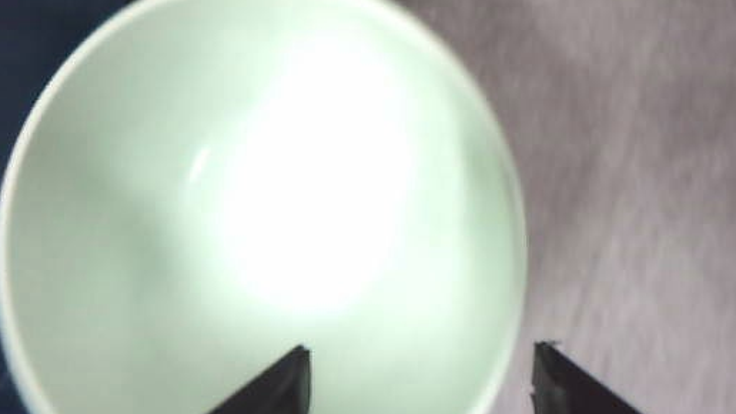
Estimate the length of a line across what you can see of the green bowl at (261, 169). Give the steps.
Physical size ≈ 13.6 cm
Opposite edges: (9, 165), (517, 330)
Size in pixels = √((517 − 9)² + (330 − 165)²) = 534 px
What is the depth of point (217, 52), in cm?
18.3
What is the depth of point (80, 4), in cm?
22.1
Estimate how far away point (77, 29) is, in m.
0.222
